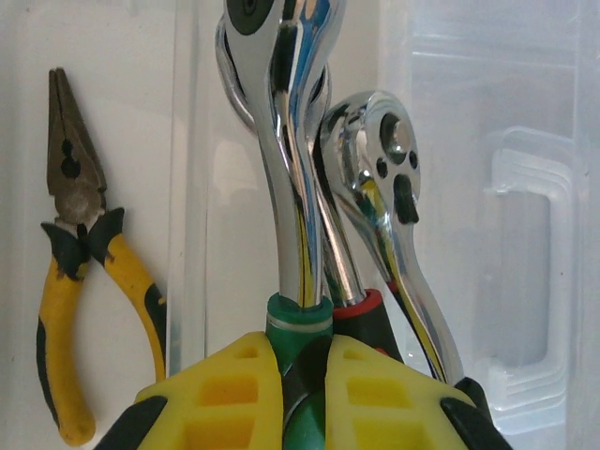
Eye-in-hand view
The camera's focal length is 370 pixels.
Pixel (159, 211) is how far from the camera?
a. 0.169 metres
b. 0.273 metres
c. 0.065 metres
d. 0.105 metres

a

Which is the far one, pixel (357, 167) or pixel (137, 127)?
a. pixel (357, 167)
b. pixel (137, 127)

b

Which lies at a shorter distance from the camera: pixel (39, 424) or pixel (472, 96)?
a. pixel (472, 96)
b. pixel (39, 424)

b

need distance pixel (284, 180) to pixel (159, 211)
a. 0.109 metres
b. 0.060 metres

a

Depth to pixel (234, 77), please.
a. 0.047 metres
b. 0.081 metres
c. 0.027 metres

b

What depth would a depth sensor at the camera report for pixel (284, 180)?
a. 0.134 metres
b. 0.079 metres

b

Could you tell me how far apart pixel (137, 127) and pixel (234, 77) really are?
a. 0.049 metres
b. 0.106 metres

b

